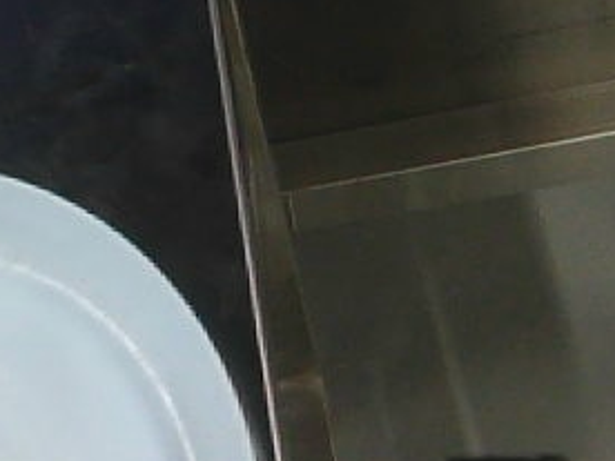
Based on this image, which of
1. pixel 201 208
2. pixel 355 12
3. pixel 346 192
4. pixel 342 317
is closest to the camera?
pixel 201 208

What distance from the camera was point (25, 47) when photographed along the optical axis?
0.956 ft

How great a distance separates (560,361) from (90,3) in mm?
841

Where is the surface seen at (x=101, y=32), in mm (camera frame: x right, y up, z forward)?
(-54, 53, 291)

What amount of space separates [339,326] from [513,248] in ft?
0.602

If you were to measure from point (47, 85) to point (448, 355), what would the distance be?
0.836 metres

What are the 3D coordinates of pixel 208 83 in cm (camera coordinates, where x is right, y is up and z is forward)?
(-2.5, 3.7, 27.9)

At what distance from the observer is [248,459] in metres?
0.212

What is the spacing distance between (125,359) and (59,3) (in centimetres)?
11.2

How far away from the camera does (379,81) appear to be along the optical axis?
76.8 cm

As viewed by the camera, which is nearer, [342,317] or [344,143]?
[344,143]

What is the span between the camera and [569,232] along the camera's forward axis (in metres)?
1.124

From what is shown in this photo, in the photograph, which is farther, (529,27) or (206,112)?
(529,27)

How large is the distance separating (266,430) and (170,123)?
0.276 ft

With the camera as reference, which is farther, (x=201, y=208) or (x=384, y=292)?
(x=384, y=292)

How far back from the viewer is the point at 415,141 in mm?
734

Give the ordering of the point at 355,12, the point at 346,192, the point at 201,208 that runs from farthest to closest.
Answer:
the point at 355,12 → the point at 346,192 → the point at 201,208

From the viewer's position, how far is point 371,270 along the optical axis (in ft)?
3.712

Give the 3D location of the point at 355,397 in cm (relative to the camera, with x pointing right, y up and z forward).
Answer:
(4.4, -15.8, 107.2)

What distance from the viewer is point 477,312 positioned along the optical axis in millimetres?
1097

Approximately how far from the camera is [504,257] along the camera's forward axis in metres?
1.121

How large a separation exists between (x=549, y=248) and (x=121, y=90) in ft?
2.899

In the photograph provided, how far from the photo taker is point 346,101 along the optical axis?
2.499 ft
